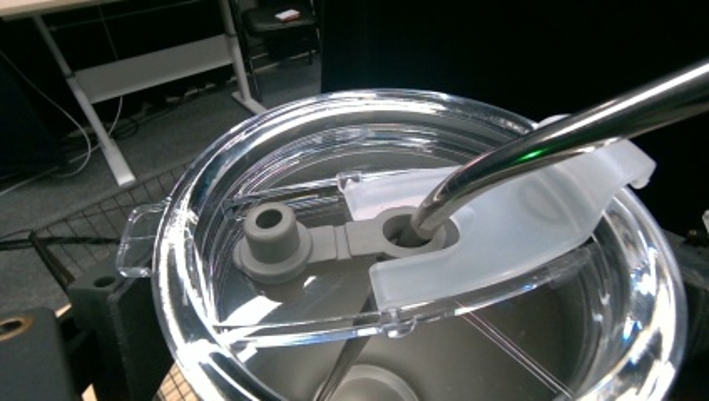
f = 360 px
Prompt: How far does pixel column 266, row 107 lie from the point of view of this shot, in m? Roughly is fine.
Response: 2.05

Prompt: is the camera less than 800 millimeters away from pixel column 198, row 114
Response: Nope.

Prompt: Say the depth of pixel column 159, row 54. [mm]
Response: 1707

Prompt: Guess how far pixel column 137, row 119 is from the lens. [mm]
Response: 1983

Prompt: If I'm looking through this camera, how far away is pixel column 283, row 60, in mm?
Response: 2500

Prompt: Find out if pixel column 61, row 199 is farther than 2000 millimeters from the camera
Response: Nope.

